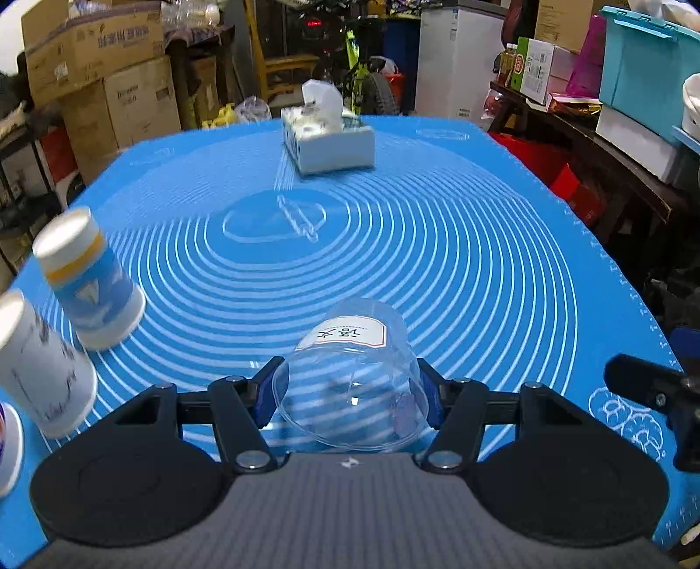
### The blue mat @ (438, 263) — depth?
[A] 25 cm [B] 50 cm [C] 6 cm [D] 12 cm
[A]

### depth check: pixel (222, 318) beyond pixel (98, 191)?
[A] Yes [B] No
[B]

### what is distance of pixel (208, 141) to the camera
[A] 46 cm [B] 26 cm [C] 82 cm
[A]

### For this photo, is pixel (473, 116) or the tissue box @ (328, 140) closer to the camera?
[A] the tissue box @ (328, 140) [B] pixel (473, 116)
[A]

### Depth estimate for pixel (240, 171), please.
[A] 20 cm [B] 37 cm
[B]

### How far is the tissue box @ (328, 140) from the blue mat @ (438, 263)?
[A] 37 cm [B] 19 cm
[B]

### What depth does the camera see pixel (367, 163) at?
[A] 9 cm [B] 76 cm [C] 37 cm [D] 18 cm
[C]

